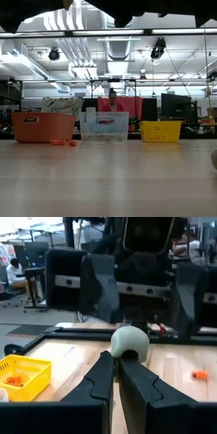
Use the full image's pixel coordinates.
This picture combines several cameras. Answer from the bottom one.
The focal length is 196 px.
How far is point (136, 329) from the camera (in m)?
0.108
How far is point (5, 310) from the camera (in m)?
5.079
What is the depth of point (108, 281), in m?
0.161
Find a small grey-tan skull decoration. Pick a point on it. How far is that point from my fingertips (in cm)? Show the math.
Where the fingertips would meet: pixel (116, 361), depth ~ 11.0 cm
Small grey-tan skull decoration: pixel (129, 340), depth ~ 10.2 cm
Forward = object depth - fingertip depth = 10.2 - 11.0 = -0.8 cm
Right of the fingertips ~ 0.6 cm
Down from the fingertips ~ -1.2 cm
Total distance = sqrt(forward**2 + right**2 + down**2) = sqrt((-0.8)**2 + 0.6**2 + (-1.2)**2) = 1.6 cm
